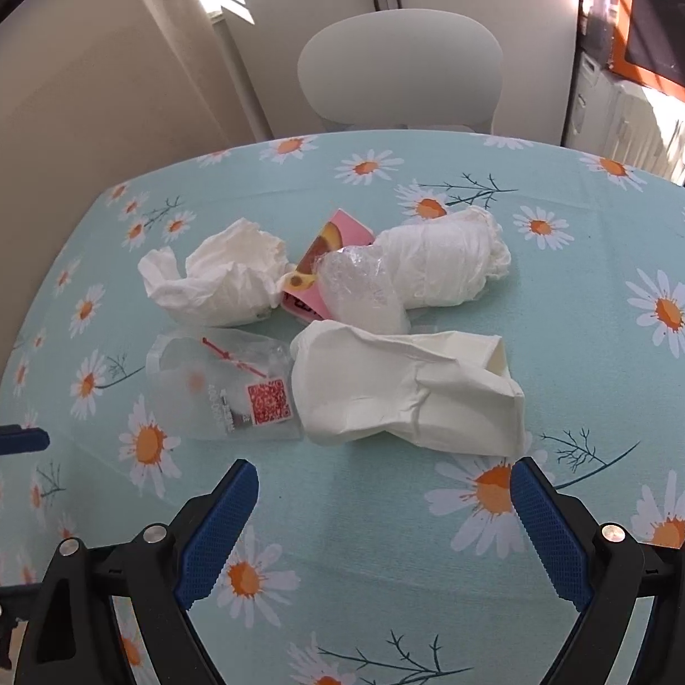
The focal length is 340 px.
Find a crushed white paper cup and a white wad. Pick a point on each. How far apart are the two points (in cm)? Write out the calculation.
Crushed white paper cup: at (408, 389), depth: about 12.9 cm
White wad: at (442, 261), depth: about 14.8 cm
Offset across the image: about 5.9 cm
Depth offset = 14.8 - 12.9 = 1.9 cm
Distance = sqrt(offset across the image^2 + depth offset^2) = sqrt(5.9^2 + 1.9^2) = 6.2 cm
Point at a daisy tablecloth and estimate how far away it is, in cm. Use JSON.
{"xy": [581, 300], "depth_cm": 16.9}
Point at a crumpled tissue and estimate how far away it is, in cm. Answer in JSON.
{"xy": [219, 277], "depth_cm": 14.2}
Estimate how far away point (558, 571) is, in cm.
7.1
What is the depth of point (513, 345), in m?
0.166
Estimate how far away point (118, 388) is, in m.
0.200
